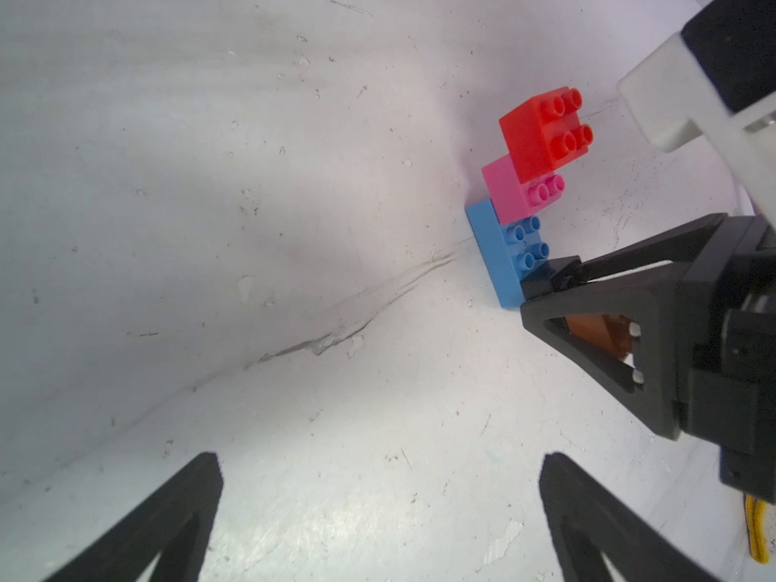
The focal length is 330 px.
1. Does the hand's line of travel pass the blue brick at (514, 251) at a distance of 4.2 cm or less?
no
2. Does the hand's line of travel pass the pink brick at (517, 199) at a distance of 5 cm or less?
no
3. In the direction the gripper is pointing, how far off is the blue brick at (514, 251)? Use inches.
4.6 in
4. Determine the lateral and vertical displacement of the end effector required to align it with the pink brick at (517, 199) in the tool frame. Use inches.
right 2.8 in; up 1.9 in
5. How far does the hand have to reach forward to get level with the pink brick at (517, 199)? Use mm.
113 mm
